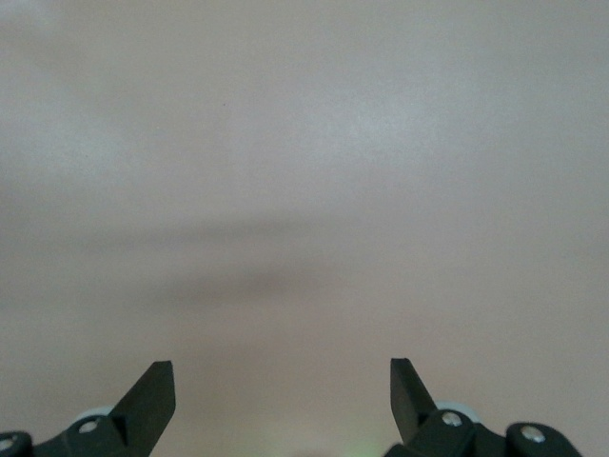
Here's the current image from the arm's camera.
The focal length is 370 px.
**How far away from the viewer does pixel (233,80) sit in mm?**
589 mm, roughly.

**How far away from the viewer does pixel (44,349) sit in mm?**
682 mm, roughly.

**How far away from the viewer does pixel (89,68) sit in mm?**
593 mm, roughly.

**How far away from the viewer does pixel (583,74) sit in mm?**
567 mm, roughly.

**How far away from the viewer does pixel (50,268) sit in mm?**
657 mm, roughly.

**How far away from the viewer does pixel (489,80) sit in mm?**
574 mm, roughly.

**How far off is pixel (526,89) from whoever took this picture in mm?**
Looks like 574 mm.

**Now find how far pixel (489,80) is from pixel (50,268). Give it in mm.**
They're about 812 mm apart.

